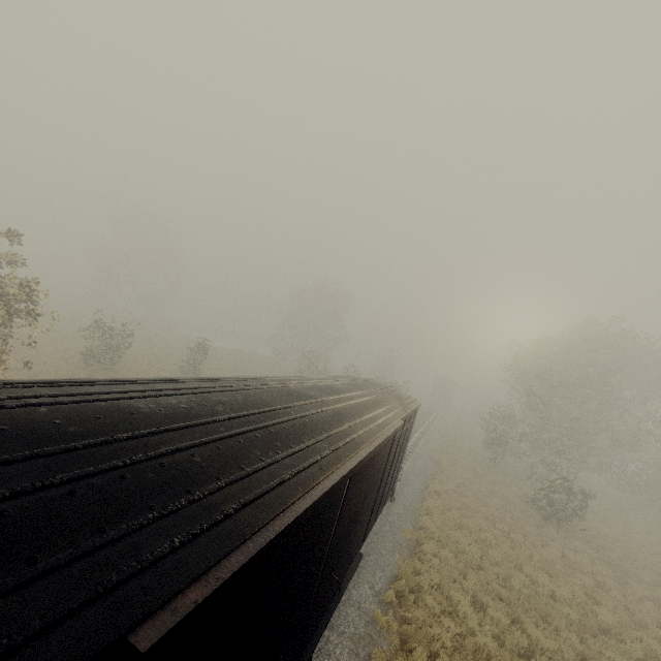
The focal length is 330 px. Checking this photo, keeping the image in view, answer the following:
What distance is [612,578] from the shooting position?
14.7 meters

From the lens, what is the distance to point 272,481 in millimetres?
3158

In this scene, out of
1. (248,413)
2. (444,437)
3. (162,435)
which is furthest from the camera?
(444,437)

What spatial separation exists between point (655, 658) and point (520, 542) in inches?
213

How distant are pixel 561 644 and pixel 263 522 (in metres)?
12.9

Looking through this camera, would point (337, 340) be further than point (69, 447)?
Yes

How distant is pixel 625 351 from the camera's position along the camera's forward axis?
2631cm

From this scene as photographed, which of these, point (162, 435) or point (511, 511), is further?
point (511, 511)

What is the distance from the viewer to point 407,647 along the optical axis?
8.30 metres

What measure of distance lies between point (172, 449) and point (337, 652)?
24.4ft

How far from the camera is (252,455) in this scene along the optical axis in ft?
11.2

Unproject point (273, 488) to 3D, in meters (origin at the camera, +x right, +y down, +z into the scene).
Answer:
(-0.53, 1.45, 3.04)

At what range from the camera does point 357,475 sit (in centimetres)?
554

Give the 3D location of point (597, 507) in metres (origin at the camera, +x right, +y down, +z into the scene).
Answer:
(20.07, 13.31, 24.84)

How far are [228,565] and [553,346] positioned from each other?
2957 centimetres

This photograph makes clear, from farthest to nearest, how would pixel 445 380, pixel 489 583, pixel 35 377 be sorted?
pixel 445 380 > pixel 35 377 > pixel 489 583

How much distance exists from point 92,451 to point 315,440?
266 cm

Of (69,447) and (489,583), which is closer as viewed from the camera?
(69,447)

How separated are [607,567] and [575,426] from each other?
10.0 m

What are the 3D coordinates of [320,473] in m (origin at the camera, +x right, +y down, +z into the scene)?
(-0.11, 1.63, 3.77)

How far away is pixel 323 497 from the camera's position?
3.44m

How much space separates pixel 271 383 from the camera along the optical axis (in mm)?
6973
